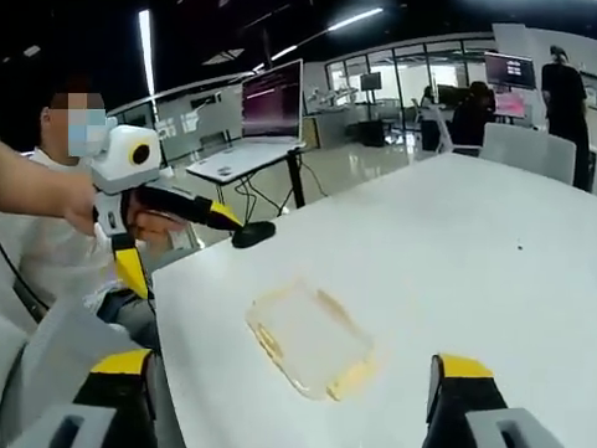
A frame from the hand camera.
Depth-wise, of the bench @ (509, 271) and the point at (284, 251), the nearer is the bench @ (509, 271).
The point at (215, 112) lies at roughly 4.799 m from the camera.
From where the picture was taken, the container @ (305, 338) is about 0.311 m away.
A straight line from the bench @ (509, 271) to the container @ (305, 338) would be 0.345 m long.
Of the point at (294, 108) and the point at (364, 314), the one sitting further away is the point at (294, 108).
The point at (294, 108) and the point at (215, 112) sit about 4.874 m from each other.
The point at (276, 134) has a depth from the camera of 0.749 m.
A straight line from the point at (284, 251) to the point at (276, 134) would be 0.402 m long.
